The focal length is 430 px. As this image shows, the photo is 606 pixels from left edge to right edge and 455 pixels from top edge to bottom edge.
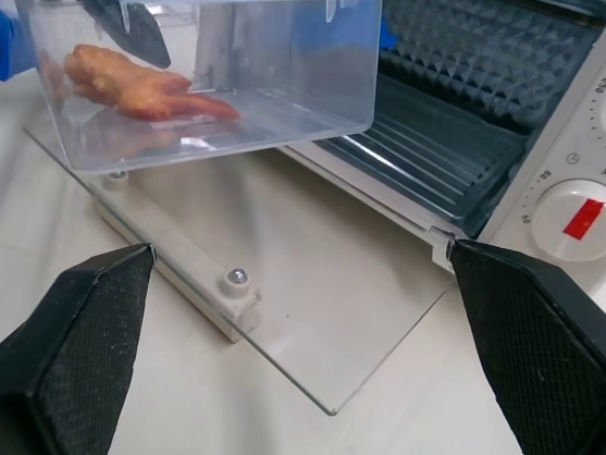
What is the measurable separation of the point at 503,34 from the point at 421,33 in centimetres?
6.9

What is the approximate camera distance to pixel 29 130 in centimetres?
32.5

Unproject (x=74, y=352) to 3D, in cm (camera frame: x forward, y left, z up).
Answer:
(6.2, 3.4, -1.9)

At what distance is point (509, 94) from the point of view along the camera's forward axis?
351 millimetres

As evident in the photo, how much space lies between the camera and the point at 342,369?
0.711 feet

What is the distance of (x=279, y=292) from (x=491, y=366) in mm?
173

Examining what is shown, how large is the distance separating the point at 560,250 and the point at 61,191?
308 mm

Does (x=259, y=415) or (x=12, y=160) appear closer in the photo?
(x=259, y=415)

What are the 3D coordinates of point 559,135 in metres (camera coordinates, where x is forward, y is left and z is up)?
(0.221, -0.131, 0.047)

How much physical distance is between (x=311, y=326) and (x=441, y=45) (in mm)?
275

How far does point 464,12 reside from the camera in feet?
1.128

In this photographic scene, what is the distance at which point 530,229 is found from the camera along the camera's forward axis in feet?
0.793

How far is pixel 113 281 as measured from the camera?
0.078m

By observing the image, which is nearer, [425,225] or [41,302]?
[41,302]

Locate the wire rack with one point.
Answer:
[465, 90]

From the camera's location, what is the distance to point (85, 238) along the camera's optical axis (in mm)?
261

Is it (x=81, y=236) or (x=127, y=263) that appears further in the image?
(x=81, y=236)

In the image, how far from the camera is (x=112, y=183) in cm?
25.7
